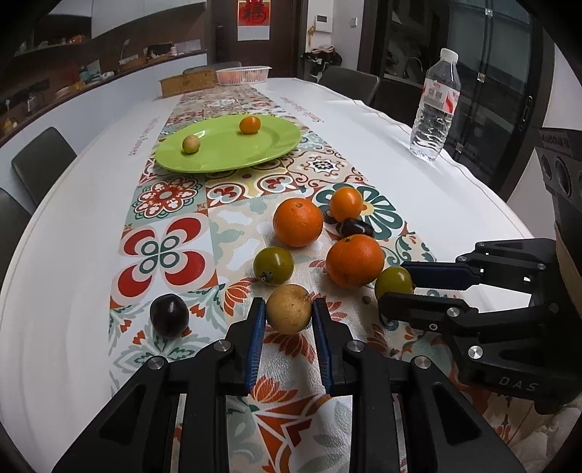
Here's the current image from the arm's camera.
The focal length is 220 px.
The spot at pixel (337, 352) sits 7.7 centimetres from the camera.
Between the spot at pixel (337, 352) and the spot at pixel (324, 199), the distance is 17.2 centimetres.
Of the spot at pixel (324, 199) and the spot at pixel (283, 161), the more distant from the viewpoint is the spot at pixel (283, 161).
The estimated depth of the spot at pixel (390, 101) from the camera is 167.2 centimetres.
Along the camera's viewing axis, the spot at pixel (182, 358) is 11.8 centimetres out.
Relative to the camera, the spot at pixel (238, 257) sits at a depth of 17.2 centimetres.
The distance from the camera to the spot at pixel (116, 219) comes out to 19.9 centimetres.
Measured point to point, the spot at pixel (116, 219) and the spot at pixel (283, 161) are 21.9 centimetres apart.
